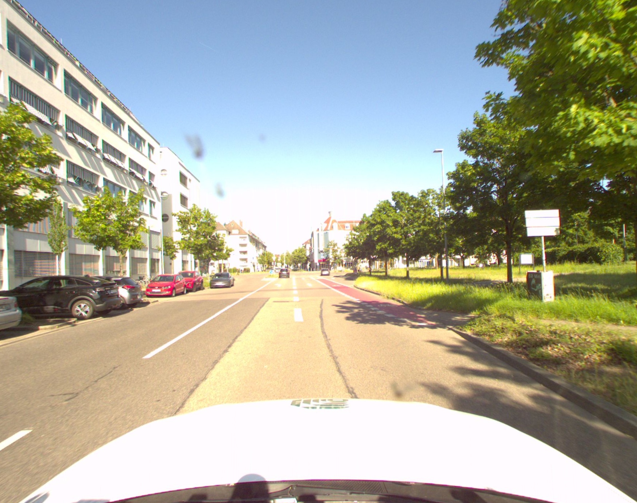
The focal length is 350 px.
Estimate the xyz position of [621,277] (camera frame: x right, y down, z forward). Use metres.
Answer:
(15.89, 1.35, 18.65)

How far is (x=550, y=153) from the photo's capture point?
612cm

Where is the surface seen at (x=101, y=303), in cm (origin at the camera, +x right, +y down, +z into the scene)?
(-762, 183, 1220)

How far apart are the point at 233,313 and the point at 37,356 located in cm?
606

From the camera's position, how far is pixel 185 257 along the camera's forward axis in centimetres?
5791

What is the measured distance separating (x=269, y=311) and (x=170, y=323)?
3.52 m

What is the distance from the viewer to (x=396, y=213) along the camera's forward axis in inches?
1419

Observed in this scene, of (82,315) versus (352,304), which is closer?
(82,315)

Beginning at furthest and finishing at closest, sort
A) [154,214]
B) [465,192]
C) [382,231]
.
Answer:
[154,214], [382,231], [465,192]

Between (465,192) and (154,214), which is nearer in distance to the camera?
(465,192)

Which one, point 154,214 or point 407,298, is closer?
point 407,298

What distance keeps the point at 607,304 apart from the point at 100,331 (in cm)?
1279

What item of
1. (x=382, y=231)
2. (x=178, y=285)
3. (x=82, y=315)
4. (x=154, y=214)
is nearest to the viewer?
(x=82, y=315)

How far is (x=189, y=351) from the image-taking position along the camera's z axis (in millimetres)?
6537

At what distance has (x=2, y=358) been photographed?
6543 mm

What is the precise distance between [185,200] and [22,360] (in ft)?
188

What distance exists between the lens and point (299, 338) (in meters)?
7.51

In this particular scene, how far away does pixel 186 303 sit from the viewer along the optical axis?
16.9 metres

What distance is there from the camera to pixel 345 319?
1054cm

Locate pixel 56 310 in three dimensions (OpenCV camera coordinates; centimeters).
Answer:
(-899, 200, 1188)

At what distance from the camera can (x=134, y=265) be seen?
129 feet

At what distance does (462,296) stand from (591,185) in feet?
24.7

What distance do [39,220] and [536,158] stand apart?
45.2 ft
